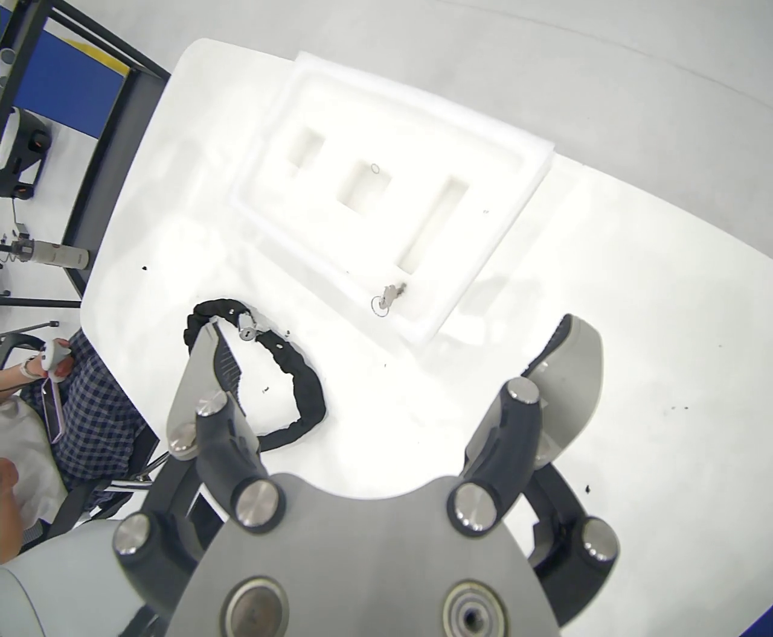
- Relative to the camera, what is the 3D location of the key? Give three values in inches along the axes x right, y down, z forward.
= (0.4, -0.4, 10.8)
